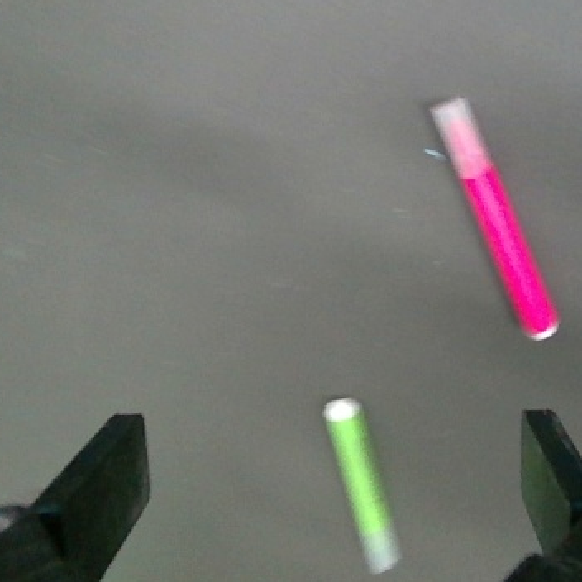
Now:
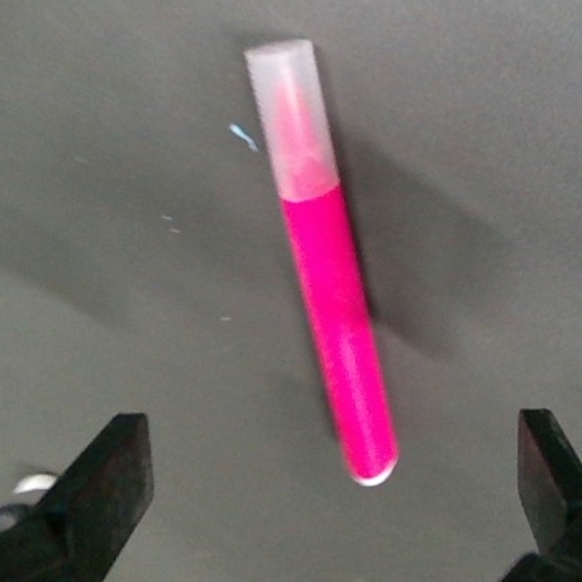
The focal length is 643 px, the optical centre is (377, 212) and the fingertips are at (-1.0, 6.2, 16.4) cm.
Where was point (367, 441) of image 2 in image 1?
[533, 307]
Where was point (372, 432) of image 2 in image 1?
[536, 301]
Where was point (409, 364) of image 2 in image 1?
[552, 261]
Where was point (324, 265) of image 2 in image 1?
[493, 208]
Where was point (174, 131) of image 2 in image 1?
[396, 160]
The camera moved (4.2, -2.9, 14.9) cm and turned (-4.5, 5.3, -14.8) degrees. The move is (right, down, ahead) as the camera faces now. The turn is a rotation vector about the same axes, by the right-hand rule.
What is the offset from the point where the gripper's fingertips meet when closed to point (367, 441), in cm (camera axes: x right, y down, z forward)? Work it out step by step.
In image 1: (533, 307)
Lens distortion: small
Without the rotation = (533, 307) rotated by (4.5, -5.3, 14.8) degrees = (448, 283)
Shift in y = 283 − 441 = -158 px
Pixels from centre = 283 − 212 = 71 px
Depth = (focal length × move down − pixels from centre × move ahead) / shift = (643 × (-2.9) − 71 × 14.9) / (-158) = (-1864.7 − 1057.9) / (-158) = -2922.6 / (-158) = 18.5 cm
Right of the camera = (x − centre x) × depth / focal length = (367 − 377) × 18.5 / 643 = -0.3 cm
Down from the camera = (y − centre y) × depth / focal length = (441 − 212) × 18.5 / 643 = 6.6 cm
Offset = (right, down, depth) − fingertips = (-0.3, 6.6, 18.5) − (-1.0, 6.2, 16.4) = (0.7, 0.4, 2.1) cm
Would closing now pinch that exact spot? no
